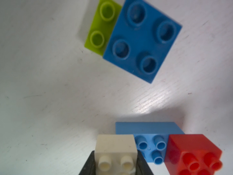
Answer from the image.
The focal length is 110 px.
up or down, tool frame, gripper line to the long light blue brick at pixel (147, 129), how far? 1.7 centimetres up.
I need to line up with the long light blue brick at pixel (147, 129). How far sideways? 2.8 centimetres right.
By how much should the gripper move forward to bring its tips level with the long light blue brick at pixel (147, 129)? Approx. 1.3 centimetres.
